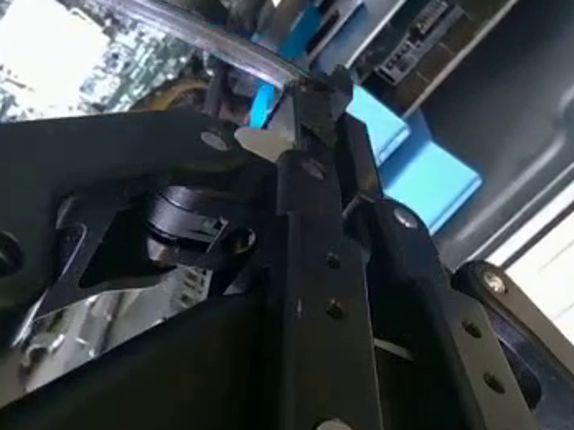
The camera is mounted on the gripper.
pixel column 45, row 234 z-depth - 7.5 cm.
pixel column 383, row 81 vs pixel column 279, row 244 nearer - Pixel column 279, row 244.
pixel column 0, row 84 depth (from camera) - 31.7 cm.
